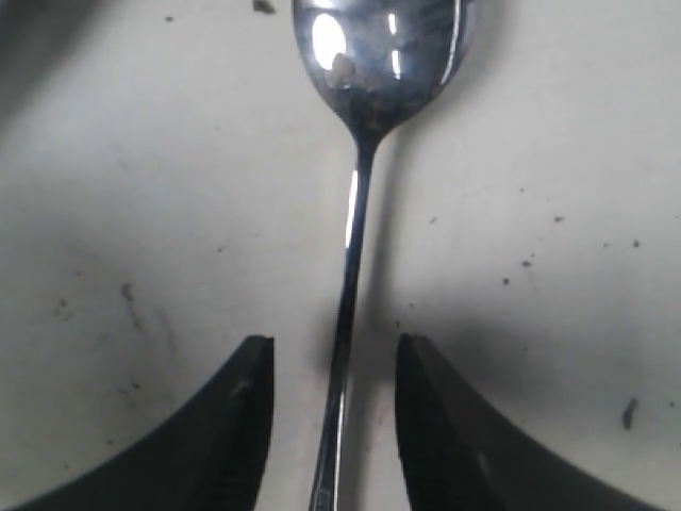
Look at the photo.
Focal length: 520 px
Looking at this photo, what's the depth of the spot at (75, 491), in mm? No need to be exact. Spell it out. Sixty-two millimetres.
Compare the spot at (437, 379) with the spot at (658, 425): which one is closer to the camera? The spot at (437, 379).
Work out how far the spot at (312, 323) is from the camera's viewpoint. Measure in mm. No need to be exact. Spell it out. One hundred thirty-five millimetres.
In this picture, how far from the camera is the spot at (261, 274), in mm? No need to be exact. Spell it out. One hundred thirty-three millimetres.
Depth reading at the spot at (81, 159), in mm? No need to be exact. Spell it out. One hundred thirty-one millimetres.
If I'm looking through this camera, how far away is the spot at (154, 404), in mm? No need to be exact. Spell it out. One hundred forty-five millimetres.
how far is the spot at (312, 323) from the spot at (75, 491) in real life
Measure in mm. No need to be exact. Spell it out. Seventy-seven millimetres.
